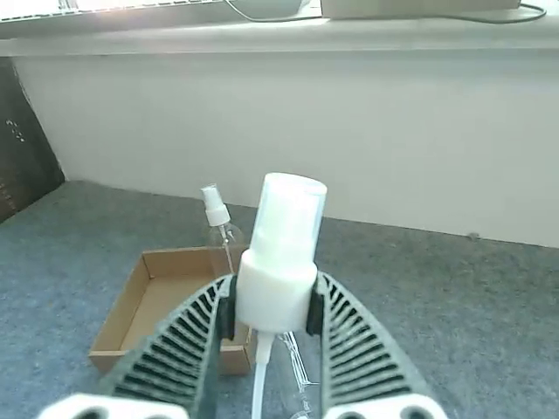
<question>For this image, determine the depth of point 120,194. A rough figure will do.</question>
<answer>0.71m</answer>
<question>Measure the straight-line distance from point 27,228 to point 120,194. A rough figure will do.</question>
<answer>0.15m</answer>
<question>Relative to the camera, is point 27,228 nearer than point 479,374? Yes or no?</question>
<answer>No</answer>
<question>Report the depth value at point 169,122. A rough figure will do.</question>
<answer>0.60m</answer>
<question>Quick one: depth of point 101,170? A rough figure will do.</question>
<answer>0.72m</answer>
